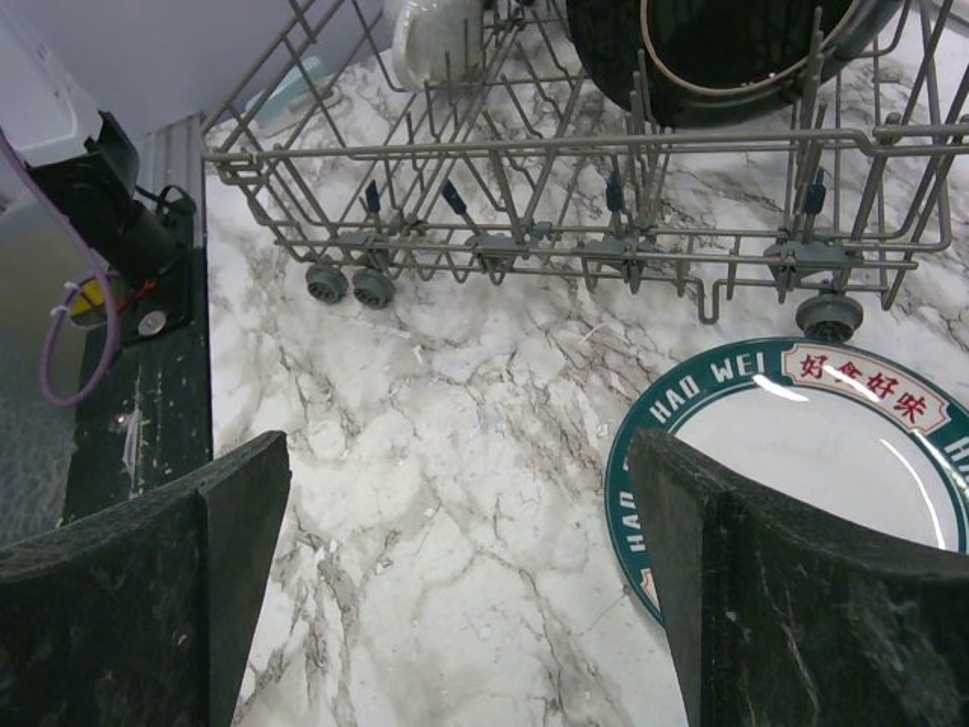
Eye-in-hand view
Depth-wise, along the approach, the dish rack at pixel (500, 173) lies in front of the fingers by 22 cm.
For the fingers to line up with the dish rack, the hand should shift 2 cm right.
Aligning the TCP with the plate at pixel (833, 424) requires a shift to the right.
